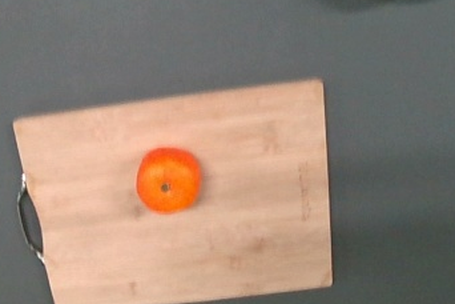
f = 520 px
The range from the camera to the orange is 20.1 in.
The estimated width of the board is 12.8 in.
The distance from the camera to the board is 23.3 in.
